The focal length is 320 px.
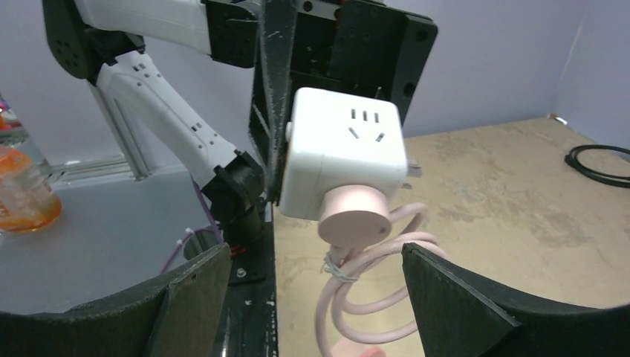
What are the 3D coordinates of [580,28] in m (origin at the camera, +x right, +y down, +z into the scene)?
(0.593, -0.352, 0.728)

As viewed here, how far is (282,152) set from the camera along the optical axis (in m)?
0.183

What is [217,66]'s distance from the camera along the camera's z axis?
668mm

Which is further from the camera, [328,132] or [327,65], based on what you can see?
[327,65]

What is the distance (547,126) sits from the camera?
0.765 metres

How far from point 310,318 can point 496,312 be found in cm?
38.8

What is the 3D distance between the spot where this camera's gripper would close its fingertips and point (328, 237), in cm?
1.5

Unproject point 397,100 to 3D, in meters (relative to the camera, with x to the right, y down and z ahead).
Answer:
(0.049, -0.053, 0.209)

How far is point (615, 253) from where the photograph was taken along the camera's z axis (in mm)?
456

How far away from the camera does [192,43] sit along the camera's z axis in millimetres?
330

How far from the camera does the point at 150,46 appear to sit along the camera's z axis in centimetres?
62.4

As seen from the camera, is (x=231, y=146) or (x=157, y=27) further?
(x=231, y=146)

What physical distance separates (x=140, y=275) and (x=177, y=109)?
0.269 m

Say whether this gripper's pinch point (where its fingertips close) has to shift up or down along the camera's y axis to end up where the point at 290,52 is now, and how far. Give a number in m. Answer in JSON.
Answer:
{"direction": "up", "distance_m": 0.104}

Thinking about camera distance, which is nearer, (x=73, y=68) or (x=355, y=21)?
(x=355, y=21)

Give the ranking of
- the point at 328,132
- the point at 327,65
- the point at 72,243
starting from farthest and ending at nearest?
the point at 72,243, the point at 327,65, the point at 328,132

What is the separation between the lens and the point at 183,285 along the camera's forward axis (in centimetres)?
9.5

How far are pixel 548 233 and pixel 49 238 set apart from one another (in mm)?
872

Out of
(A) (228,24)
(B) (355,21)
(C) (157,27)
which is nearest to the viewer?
(B) (355,21)

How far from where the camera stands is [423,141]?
76.4 centimetres

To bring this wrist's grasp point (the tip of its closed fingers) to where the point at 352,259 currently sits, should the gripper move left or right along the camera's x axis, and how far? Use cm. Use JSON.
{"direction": "right", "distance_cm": 1.9}

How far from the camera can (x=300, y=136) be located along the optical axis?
15.1 centimetres

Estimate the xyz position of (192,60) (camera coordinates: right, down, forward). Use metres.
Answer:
(-0.260, -0.247, 0.649)

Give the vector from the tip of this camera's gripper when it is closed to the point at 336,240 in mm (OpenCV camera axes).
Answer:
(10, 3, 15)

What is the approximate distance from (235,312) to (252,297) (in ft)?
0.098

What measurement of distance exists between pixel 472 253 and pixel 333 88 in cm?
37.4

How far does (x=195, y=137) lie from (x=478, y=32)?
63.7 cm
